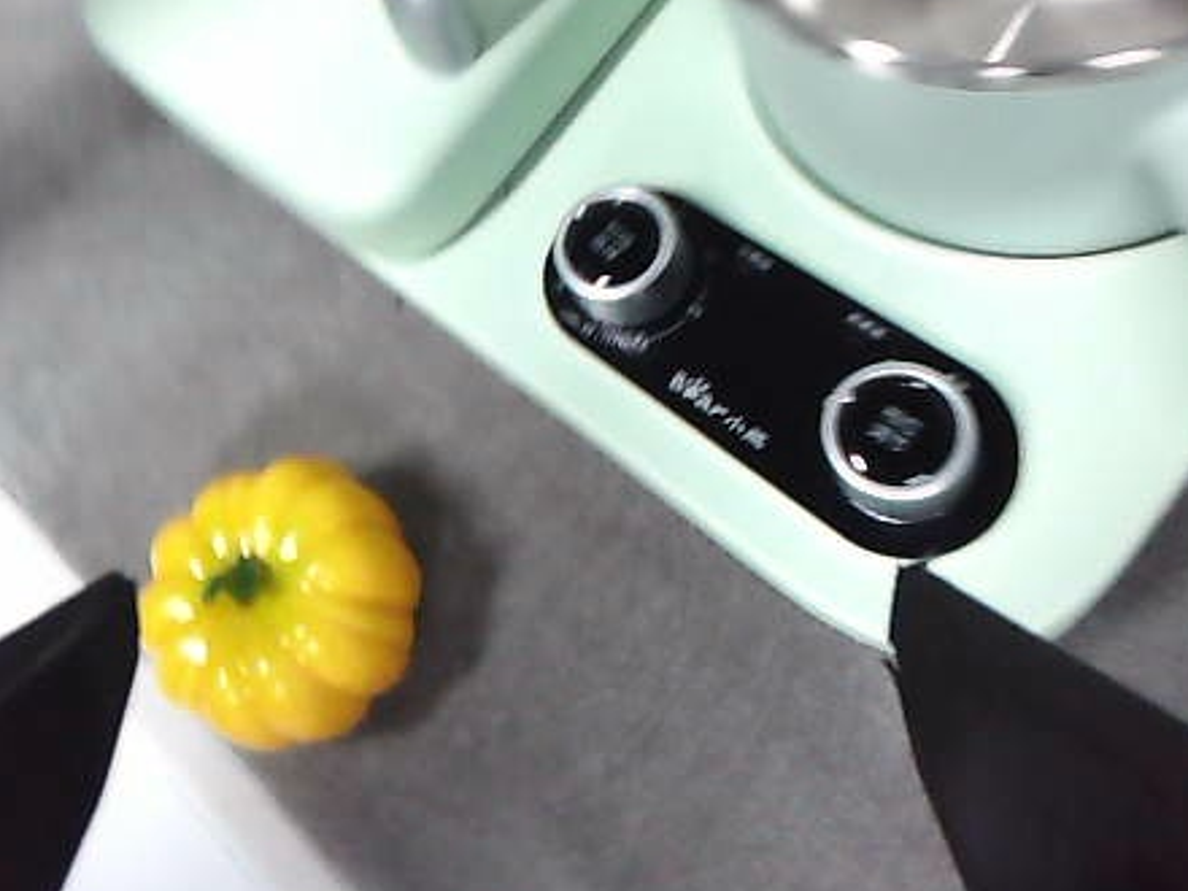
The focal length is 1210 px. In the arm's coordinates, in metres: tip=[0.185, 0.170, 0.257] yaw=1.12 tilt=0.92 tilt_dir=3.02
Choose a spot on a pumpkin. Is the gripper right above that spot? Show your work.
Pumpkin: pixel (279, 600)
Spot straight below the gripper: (857, 821)
Offset right in the picture ≈ -0.140 m
Offset up in the picture ≈ 0.055 m
Picture right, in the arm's axes = (cos(yaw), sin(yaw)) = (cos(1.12), sin(1.12)) = (0.436, 0.900)
Picture up, in the arm's axes = (-sin(yaw), cos(yaw)) = (-0.900, 0.436)
Move = offset right · picture right + offset up · picture up = -0.140 · (0.436, 0.900) + 0.055 · (-0.900, 0.436) = (-0.111, -0.102) m
Goal = tip + move = (0.185, 0.170) + (-0.111, -0.102) = (0.074, 0.068) m
Length of the move = √((-0.111)² + (-0.102)²) = 0.151 m
Lined up (within 0.02 m)? 0.151 ≥ 0.02, so no
